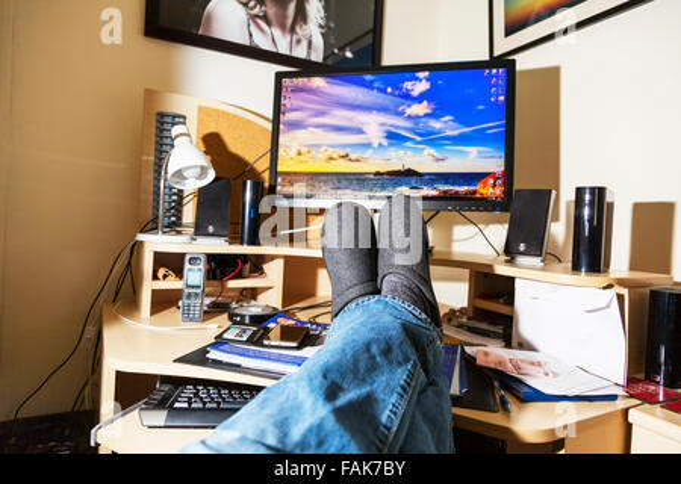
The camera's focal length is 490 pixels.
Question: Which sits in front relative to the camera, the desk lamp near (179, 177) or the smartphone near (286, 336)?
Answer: smartphone

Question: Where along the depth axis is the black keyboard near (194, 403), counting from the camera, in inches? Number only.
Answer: 34.1

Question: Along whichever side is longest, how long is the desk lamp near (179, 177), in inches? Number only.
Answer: 10.8

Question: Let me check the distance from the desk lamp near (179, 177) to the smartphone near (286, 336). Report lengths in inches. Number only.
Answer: 19.4

